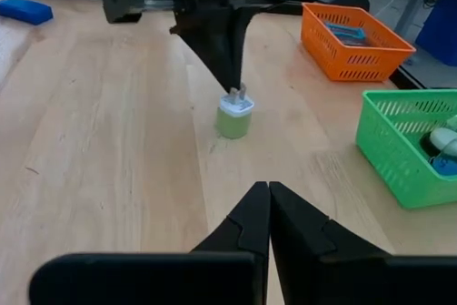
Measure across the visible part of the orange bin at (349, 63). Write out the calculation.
True span ≈ 15.7 cm
Edge pixels: (301, 40), (412, 47)
Apparent span = √((412 - 301)² + (47 - 40)²) = 111 px
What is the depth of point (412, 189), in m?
0.24
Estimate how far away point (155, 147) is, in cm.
27.2
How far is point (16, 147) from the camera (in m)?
0.25
